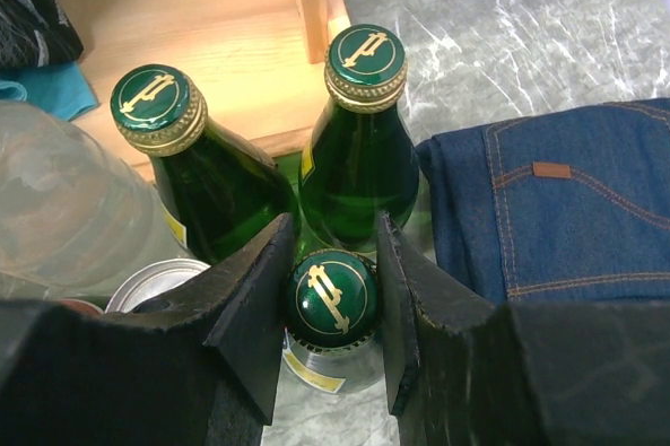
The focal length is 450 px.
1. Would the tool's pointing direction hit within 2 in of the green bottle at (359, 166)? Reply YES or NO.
YES
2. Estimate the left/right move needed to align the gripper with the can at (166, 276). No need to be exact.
7 cm to the left
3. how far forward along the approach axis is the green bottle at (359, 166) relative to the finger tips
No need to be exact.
4 cm
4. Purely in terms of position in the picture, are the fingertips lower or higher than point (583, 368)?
higher
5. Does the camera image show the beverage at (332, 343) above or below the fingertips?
below
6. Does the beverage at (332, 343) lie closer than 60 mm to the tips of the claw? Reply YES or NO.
YES
